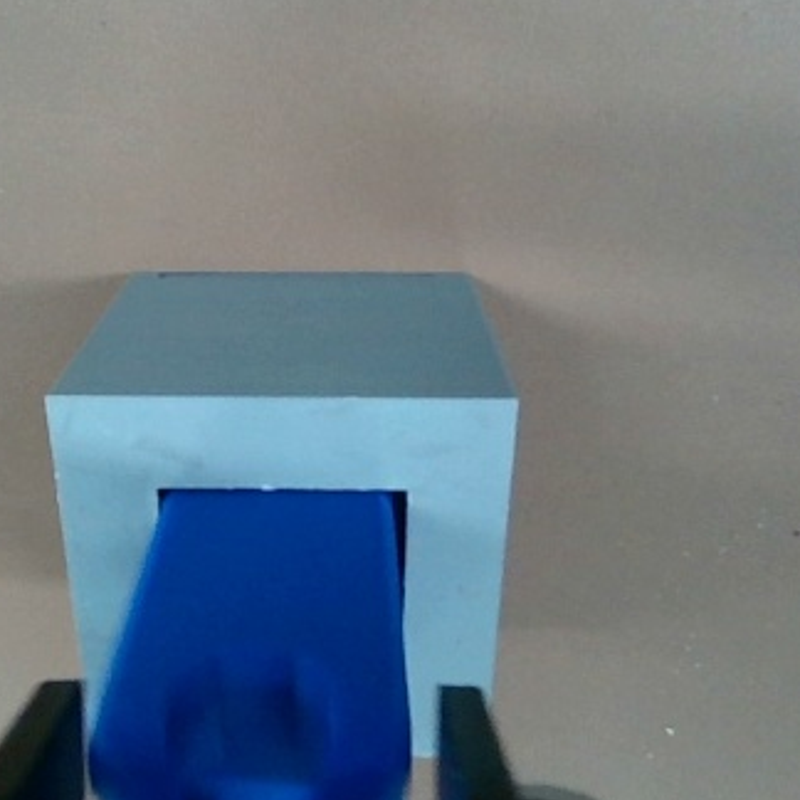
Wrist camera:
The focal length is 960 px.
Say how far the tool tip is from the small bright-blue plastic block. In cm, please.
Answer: 2.4 cm
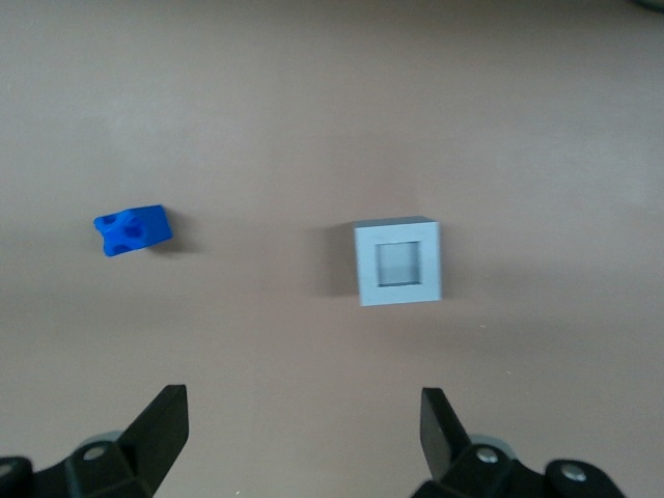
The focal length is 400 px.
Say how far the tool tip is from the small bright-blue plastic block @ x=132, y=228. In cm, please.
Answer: 37.0 cm
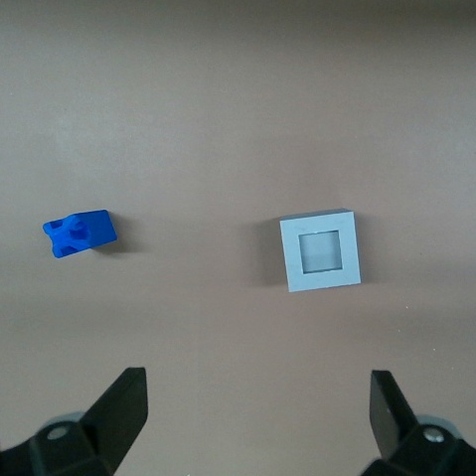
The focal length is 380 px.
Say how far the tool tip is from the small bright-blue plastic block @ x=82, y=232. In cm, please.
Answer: 40.9 cm
